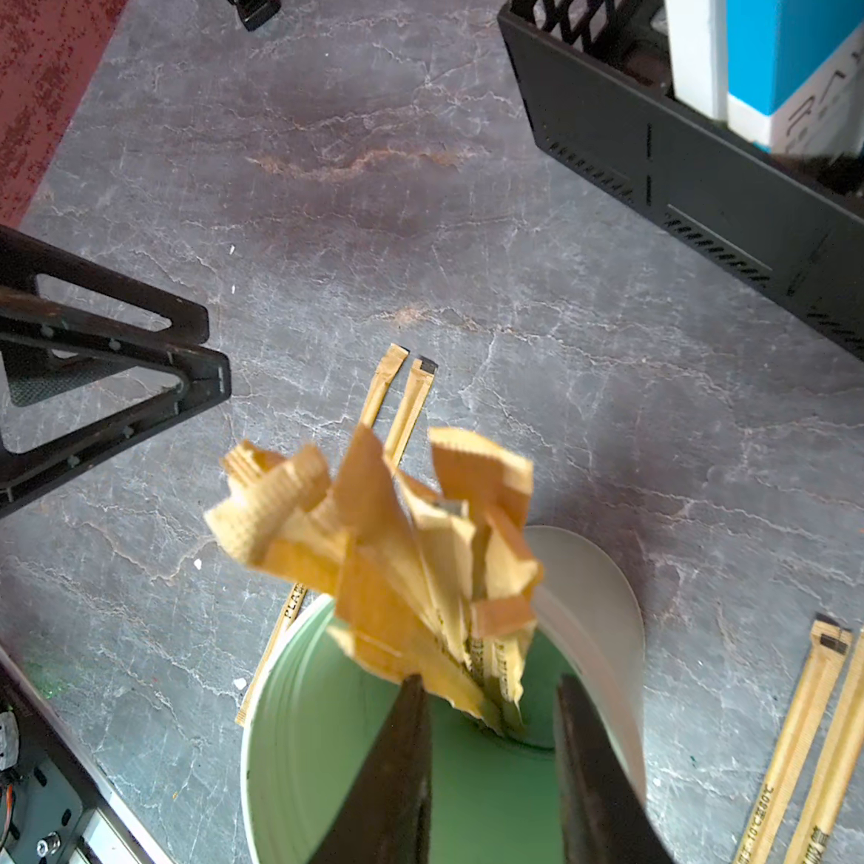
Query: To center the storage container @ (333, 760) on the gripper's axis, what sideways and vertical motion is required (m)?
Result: left 0.056m, down 0.083m
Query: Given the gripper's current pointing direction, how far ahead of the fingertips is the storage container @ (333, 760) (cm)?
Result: about 4.1cm
